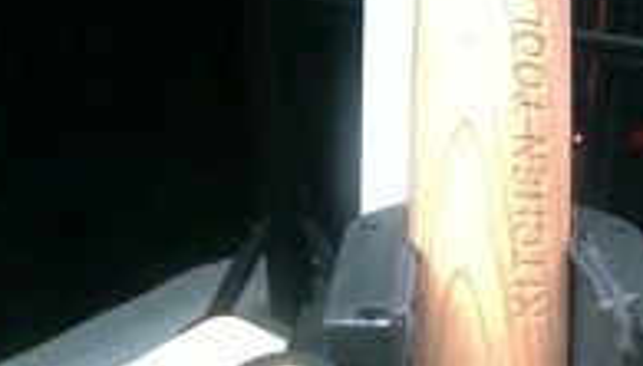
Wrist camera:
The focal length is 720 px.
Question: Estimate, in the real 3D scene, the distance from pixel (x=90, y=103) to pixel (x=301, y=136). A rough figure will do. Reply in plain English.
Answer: Between pixel (x=90, y=103) and pixel (x=301, y=136), the distance is 0.4 m.

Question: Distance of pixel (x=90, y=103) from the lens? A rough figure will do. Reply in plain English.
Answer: Looking through the camera, pixel (x=90, y=103) is about 1.5 m away.

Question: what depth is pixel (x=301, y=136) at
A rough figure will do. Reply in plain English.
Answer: The camera's distance to pixel (x=301, y=136) comes out to 1.6 m.

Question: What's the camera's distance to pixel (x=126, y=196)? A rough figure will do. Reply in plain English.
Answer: Pixel (x=126, y=196) is at a depth of 1.6 m.

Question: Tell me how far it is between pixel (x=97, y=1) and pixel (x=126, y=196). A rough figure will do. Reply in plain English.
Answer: Straight-line distance, pixel (x=97, y=1) to pixel (x=126, y=196): 0.4 m.

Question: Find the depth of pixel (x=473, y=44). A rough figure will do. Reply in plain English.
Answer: Pixel (x=473, y=44) is at a depth of 0.1 m.

